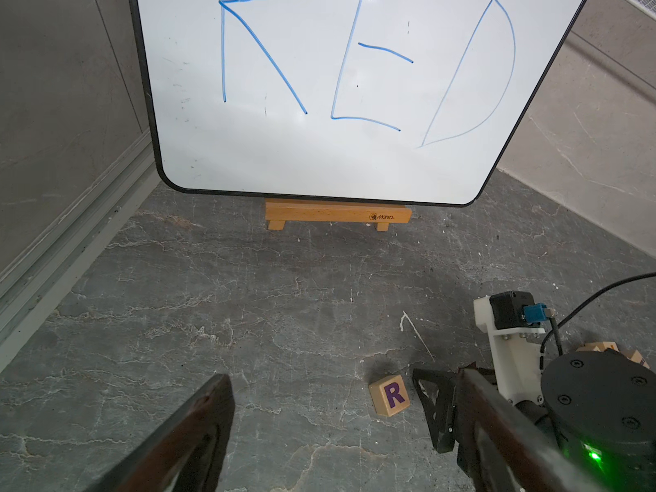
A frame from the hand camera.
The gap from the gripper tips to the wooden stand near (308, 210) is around 24.0cm.
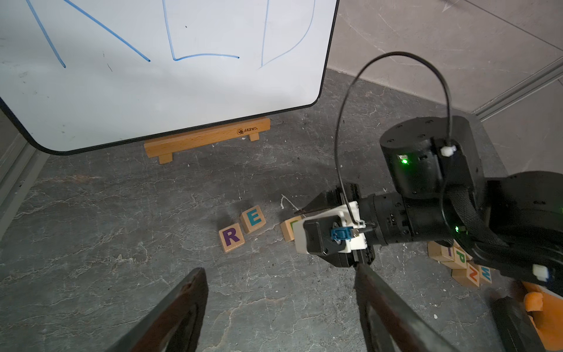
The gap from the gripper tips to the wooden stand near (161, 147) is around 25.4cm.
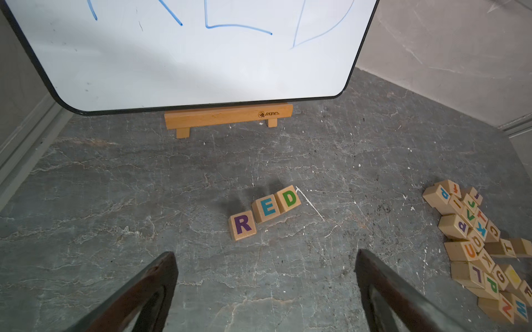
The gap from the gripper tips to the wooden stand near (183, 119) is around 21.0cm.
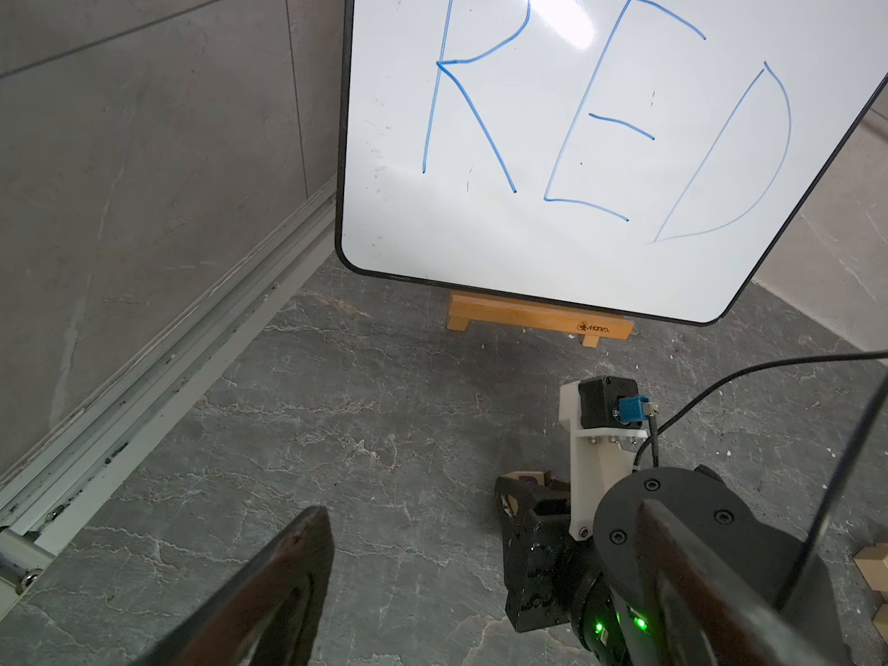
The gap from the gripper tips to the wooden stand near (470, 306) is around 24.8cm.
